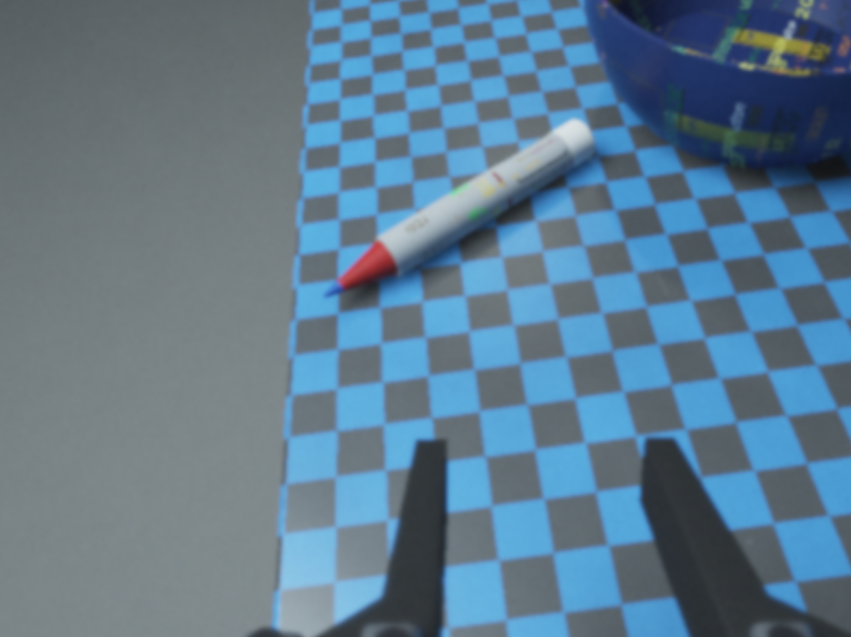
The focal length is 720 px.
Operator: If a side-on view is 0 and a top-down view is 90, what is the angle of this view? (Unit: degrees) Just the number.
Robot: 55
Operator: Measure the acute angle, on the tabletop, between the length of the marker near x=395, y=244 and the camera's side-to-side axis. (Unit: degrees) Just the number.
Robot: 35
